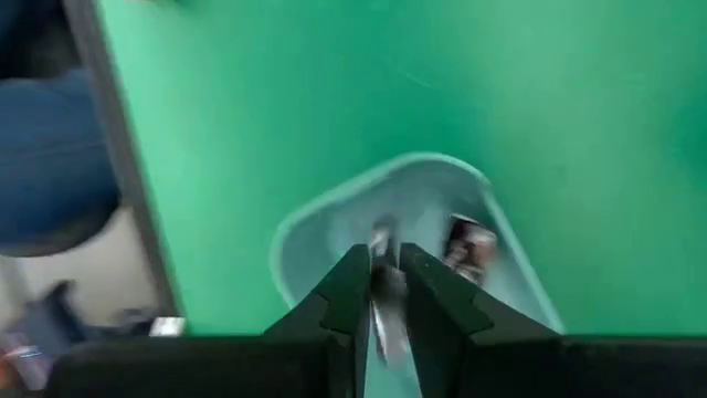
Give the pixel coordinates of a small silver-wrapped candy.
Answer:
(386, 301)

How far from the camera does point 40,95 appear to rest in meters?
0.40

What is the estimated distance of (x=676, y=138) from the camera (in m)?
0.16

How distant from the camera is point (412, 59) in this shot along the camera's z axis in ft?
0.62

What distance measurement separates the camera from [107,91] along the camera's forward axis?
0.813ft

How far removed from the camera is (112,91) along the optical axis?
0.25 meters

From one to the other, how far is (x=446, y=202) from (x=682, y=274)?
0.396 ft

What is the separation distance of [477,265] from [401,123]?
8.5 centimetres

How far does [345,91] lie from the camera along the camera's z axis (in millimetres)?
202

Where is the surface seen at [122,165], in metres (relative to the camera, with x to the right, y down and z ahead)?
(-0.165, -0.025, 0.260)

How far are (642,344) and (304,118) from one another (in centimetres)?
19.6

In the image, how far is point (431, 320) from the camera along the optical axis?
0.253ft

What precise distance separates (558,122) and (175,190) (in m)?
0.24

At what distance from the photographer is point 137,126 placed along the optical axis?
0.813 ft

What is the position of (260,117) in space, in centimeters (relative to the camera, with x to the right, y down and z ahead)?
(-5.5, -5.0, 22.0)

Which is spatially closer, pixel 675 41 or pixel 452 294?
pixel 452 294

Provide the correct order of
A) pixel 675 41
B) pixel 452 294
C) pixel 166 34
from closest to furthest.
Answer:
pixel 452 294 → pixel 675 41 → pixel 166 34

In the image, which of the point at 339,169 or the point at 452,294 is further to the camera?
the point at 339,169
